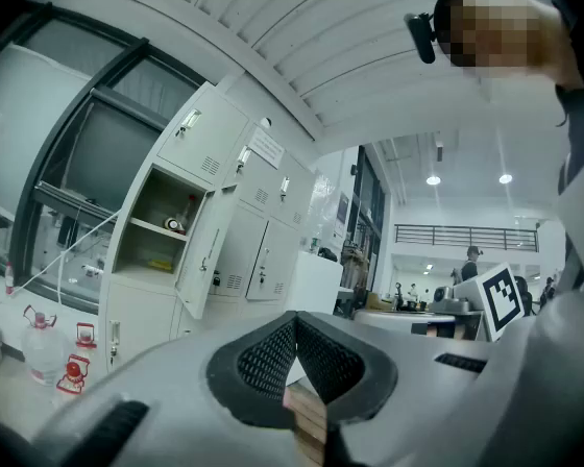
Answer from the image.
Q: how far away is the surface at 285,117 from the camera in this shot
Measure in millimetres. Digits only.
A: 1492
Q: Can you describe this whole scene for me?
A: This is a wide, distorted view of a bright indoor workspace, with pale lockers and dark-framed windows on the left and large clear bottles with red caps and handles on the floor. Dark gripper jaws fill the bottom centre of the view. On the right there is a black-and-white square marker, with people and a railing in the background.
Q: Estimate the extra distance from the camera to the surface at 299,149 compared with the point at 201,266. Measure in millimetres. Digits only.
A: 1250
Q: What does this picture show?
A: It shows a gripper's view of an indoor room with a row of lockers, one of them open, and a work area with people further back.
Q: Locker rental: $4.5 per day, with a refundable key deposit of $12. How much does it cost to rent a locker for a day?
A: Renting a locker costs $4.5 per day.
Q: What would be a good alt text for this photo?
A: Fisheye view past dark gripper jaws toward pale lockers and a busy, white-walled workspace.
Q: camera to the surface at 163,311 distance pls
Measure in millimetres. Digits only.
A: 479
